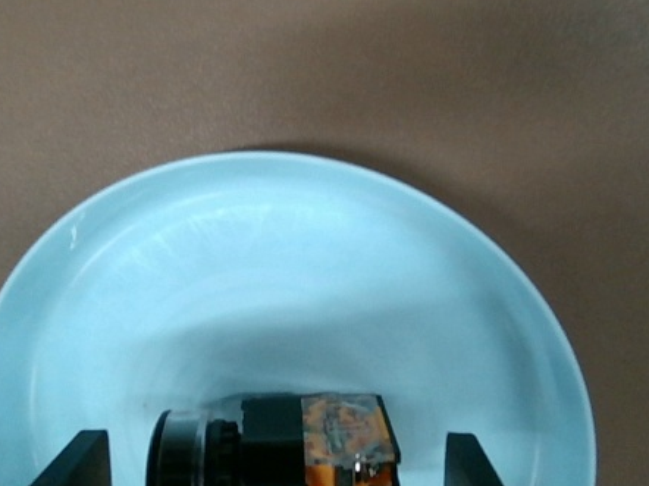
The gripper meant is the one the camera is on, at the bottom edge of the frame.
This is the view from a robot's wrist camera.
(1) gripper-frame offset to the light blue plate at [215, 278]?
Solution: Left by 0.7 inches / up by 2.1 inches / forward by 0.3 inches
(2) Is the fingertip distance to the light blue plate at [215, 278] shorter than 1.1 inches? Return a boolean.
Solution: False
